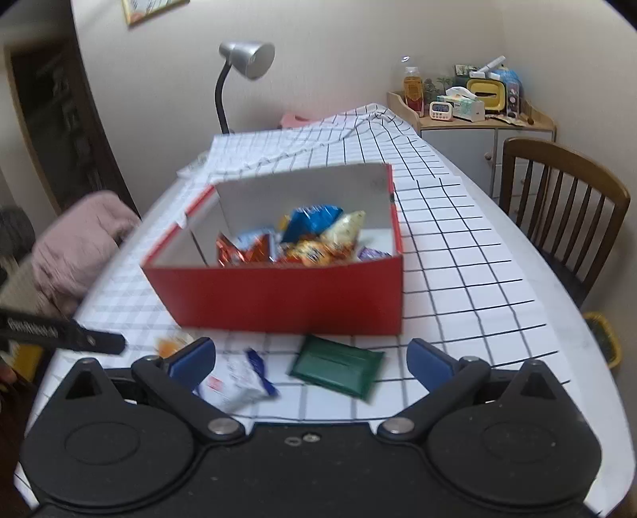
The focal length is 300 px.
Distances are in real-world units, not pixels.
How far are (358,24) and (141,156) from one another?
1104mm

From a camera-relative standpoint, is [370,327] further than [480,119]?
No

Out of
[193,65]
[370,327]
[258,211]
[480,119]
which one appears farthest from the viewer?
[193,65]

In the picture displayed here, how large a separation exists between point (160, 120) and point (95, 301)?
0.964 m

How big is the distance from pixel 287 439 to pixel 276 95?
4.054ft

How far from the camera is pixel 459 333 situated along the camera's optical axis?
28.6 cm

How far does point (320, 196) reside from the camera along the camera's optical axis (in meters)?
0.441

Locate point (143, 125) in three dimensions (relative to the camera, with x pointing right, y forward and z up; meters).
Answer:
(-0.759, 1.051, 0.654)

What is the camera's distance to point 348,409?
0.250 meters

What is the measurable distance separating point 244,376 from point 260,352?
0.043 m

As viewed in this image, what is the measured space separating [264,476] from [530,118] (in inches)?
50.03

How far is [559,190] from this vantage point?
0.661 meters

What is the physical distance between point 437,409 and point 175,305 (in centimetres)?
33.6

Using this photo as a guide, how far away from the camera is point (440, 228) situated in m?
0.431

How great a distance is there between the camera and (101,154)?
7.148ft

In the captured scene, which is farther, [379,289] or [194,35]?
[194,35]

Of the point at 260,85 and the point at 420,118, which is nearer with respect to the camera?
the point at 420,118

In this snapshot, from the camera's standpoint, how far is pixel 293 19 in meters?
0.825

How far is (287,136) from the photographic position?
3.092 ft

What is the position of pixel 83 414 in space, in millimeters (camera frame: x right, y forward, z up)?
(-54, 48, -34)

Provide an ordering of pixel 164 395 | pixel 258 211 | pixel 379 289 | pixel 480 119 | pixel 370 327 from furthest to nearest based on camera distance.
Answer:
pixel 480 119 → pixel 258 211 → pixel 370 327 → pixel 379 289 → pixel 164 395

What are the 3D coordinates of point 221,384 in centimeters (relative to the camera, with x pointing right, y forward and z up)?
(-9.1, 27.0, -11.2)

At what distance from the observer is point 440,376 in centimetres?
9.6
